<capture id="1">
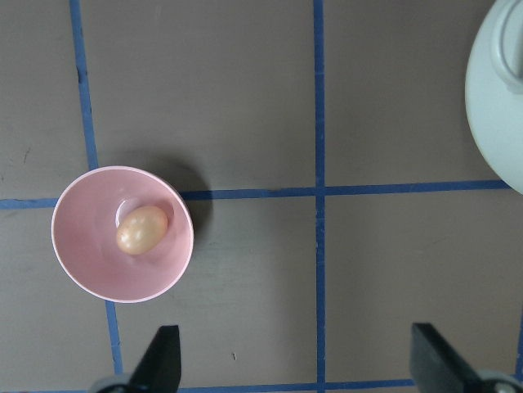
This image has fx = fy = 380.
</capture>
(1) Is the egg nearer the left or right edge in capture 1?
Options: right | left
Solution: left
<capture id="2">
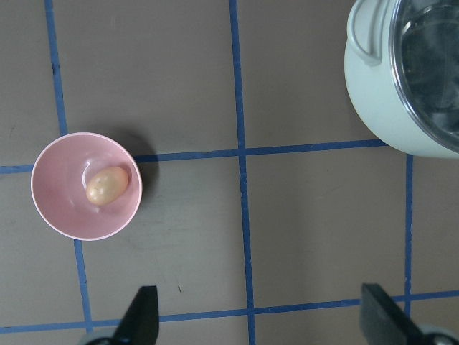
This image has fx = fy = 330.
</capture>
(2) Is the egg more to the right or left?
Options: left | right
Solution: left
